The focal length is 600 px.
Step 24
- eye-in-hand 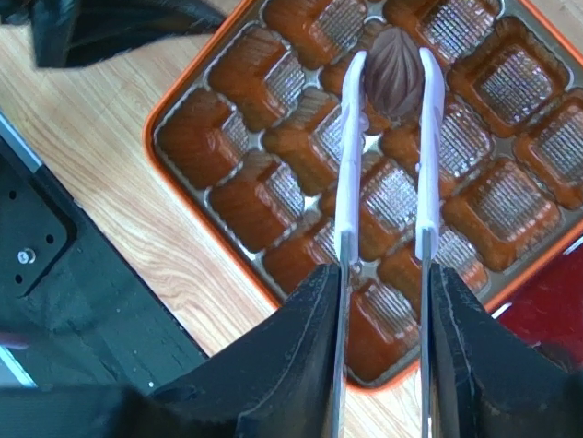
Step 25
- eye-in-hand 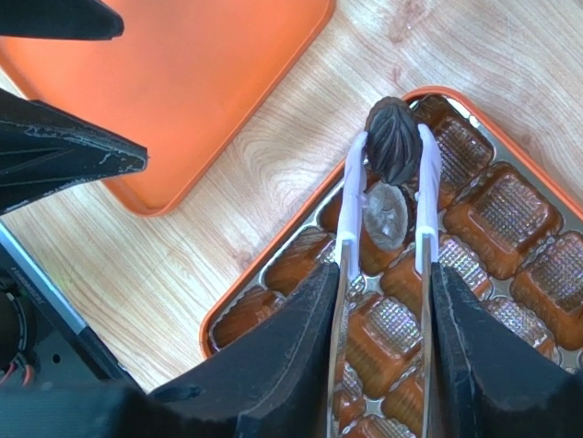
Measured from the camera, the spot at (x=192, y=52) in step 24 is thirty-seven centimetres away.
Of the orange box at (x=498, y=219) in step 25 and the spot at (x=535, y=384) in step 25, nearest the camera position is the spot at (x=535, y=384) in step 25.
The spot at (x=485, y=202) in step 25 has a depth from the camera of twenty-eight centimetres.
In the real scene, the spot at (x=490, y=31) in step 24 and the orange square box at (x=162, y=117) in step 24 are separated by seventeen centimetres, point to point.
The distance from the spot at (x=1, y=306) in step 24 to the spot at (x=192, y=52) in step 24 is twenty-three centimetres.
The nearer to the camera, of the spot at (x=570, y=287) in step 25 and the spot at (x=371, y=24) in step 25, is the spot at (x=570, y=287) in step 25.
